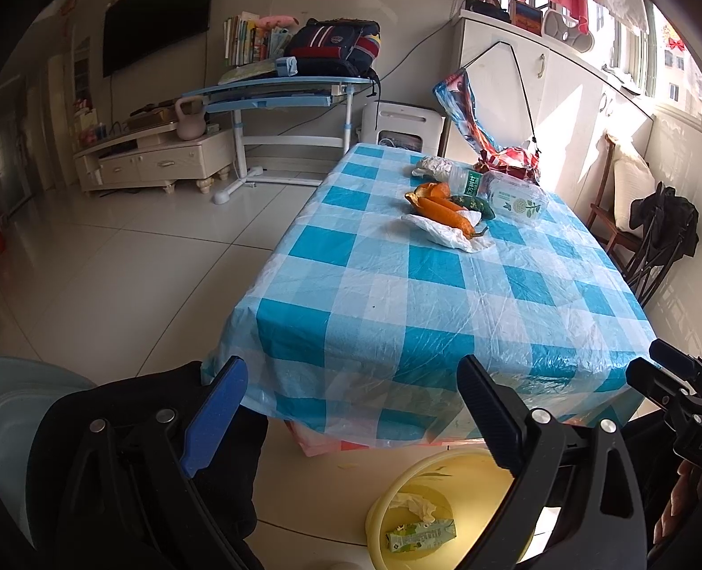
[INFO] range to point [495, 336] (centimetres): 19.3
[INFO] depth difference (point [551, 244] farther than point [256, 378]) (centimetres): 7.6
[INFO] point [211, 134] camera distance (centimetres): 115.9
